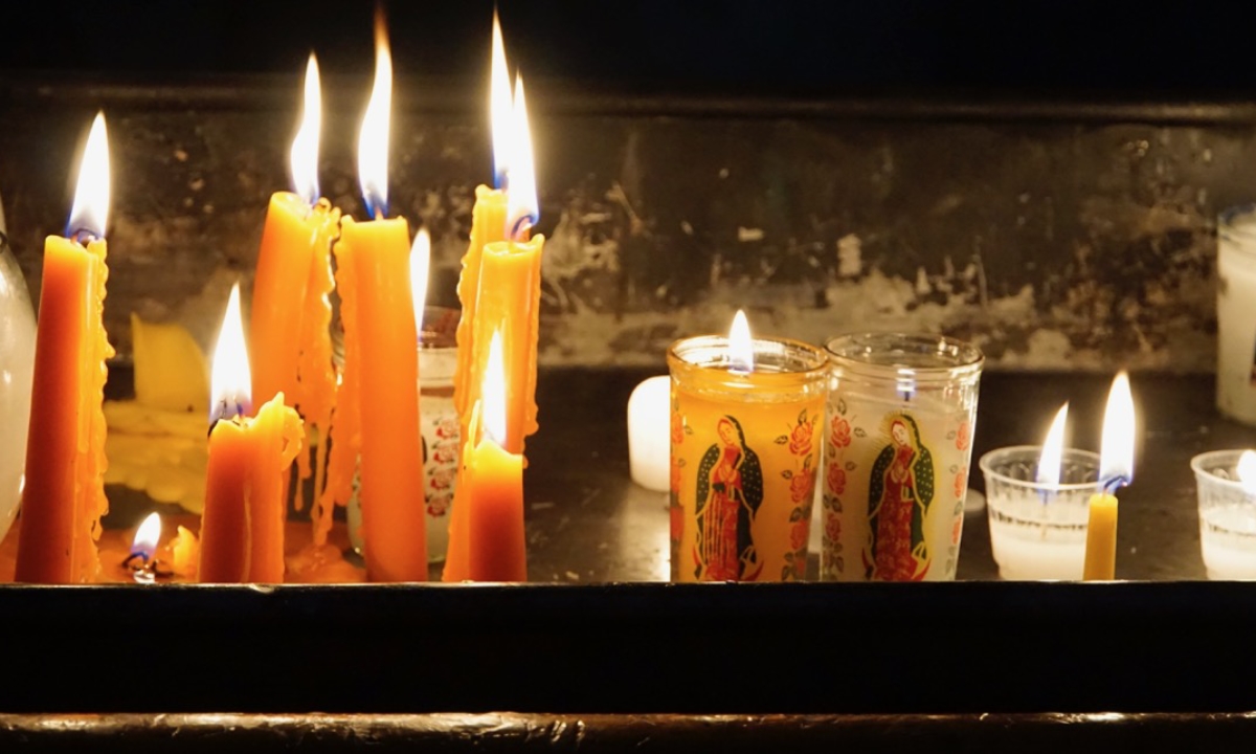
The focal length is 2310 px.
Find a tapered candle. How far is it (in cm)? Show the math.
Pixel: (383, 357)
Opposite edges: (378, 20), (388, 578)
Span in the image = √((388 − 378)² + (578 − 20)²) = 558 px
Physical span ≈ 20.8 cm
Distance from the camera = focal length × physical span ÷ span in the image = 2310 × 20.8 ÷ 558 = 86.1 cm
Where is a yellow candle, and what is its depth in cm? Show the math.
Pixel: (68, 394)
Opposite edges: (52, 582), (98, 114)
Span in the image = √((98 − 52)² + (582 − 114)²) = 470 px
Physical span ≈ 16.4 cm
Distance from the camera = focal length × physical span ÷ span in the image = 2310 × 16.4 ÷ 470 = 80.6 cm
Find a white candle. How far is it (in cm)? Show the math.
Pixel: (649, 433)
Opposite edges: (648, 489), (651, 377)
Span in the image = √((651 − 648)² + (489 − 377)²) = 112 px
Physical span ≈ 5.2 cm
Distance from the camera = focal length × physical span ÷ span in the image = 2310 × 5.2 ÷ 112 = 107.2 cm
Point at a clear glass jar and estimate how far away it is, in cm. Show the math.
Pixel: (898, 457)
Opposite edges: (883, 579), (911, 335)
Span in the image = √((911 − 883)² + (579 − 335)²) = 246 px
Physical span ≈ 9.7 cm
Distance from the camera = focal length × physical span ÷ span in the image = 2310 × 9.7 ÷ 246 = 91.1 cm
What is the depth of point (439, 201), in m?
1.26
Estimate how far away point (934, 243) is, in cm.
128.0
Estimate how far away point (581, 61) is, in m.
1.28
